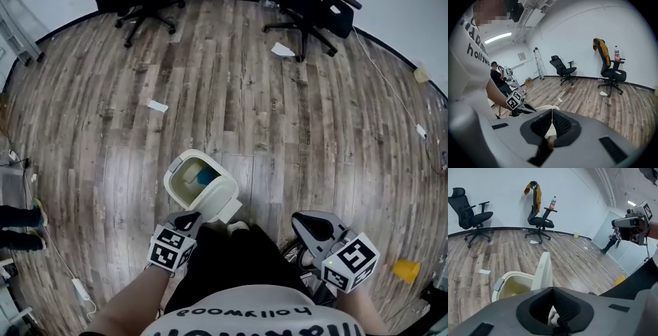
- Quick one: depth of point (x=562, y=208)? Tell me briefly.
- Approximately 1.83 m.
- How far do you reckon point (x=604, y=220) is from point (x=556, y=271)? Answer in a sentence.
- I get 4.56 m.
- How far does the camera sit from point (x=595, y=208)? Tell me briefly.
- 2.46 m or so.
